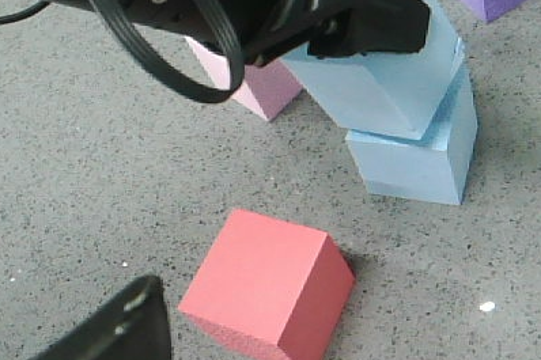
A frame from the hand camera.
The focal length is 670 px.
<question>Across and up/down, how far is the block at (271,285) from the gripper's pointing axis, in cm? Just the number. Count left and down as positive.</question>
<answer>[4.8, 11.8]</answer>
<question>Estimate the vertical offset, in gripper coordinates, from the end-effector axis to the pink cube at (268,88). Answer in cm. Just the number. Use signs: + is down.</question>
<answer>6.2</answer>
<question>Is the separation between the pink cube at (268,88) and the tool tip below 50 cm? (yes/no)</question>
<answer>yes</answer>
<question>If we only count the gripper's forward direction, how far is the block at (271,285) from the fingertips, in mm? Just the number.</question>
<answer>189</answer>
